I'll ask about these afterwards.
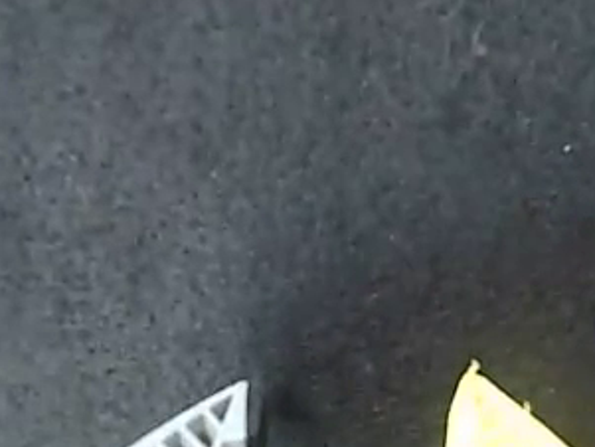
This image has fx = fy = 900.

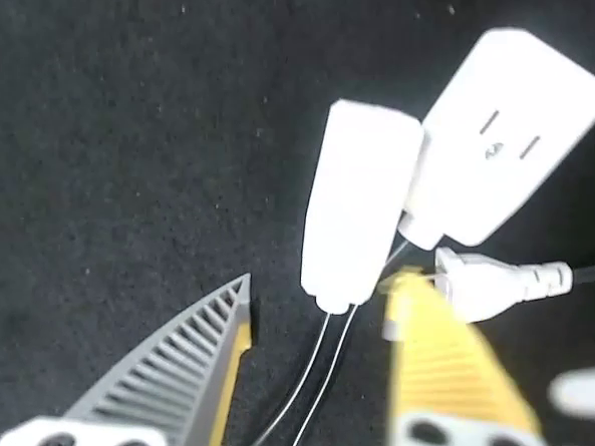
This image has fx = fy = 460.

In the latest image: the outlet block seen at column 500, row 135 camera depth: 4.4 inches
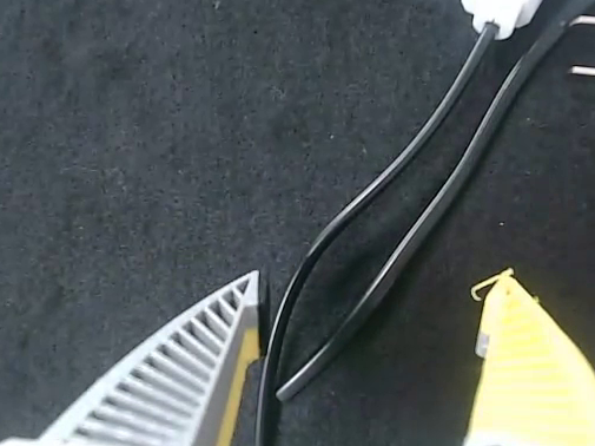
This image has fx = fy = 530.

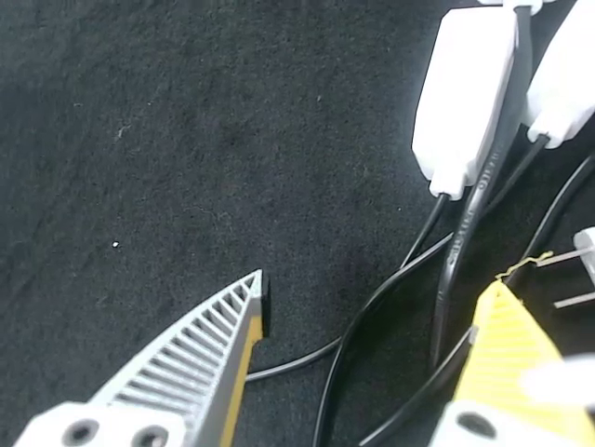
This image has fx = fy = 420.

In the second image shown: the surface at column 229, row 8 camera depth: 4.7 inches
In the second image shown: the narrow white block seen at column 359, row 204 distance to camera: 4.4 inches
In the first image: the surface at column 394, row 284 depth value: 4.8 inches
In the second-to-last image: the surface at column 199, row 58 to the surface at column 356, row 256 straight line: 3.0 inches
